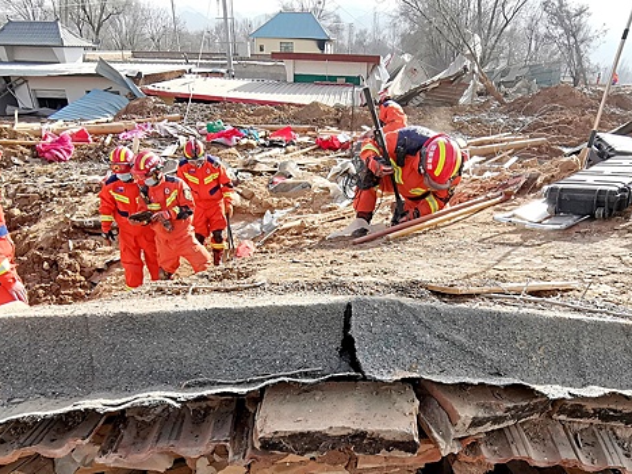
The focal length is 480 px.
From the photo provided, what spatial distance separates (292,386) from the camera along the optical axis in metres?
2.04

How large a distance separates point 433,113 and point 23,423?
17842 millimetres

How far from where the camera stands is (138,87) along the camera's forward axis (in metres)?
22.6

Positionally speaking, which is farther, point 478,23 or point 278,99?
point 478,23

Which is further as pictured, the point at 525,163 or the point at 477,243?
the point at 525,163

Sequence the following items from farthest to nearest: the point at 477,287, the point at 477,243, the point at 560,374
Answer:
the point at 477,243, the point at 477,287, the point at 560,374

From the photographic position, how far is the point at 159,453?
201 centimetres

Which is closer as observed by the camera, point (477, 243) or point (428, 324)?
point (428, 324)

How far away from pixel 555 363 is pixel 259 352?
4.10 feet

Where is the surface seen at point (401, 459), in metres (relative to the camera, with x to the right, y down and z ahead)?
(0.37, 0.98, 2.09)

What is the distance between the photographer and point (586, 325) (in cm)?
206

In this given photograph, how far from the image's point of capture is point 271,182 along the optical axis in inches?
435

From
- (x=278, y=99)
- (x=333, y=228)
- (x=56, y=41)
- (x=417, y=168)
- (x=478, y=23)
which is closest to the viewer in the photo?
(x=417, y=168)

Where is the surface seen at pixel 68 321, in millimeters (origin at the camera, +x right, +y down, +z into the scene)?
(-1045, 356, 1988)

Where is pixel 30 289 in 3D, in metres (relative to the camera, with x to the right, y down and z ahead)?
(-4.84, 0.88, 7.97)

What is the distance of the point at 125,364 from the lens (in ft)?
6.52

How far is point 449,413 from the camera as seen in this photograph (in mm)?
1982

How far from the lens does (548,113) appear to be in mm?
16756

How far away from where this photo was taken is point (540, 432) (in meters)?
2.15

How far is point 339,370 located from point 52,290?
749cm

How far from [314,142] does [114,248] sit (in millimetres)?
8008

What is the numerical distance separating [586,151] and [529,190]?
3.01ft

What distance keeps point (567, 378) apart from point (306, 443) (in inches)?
43.9
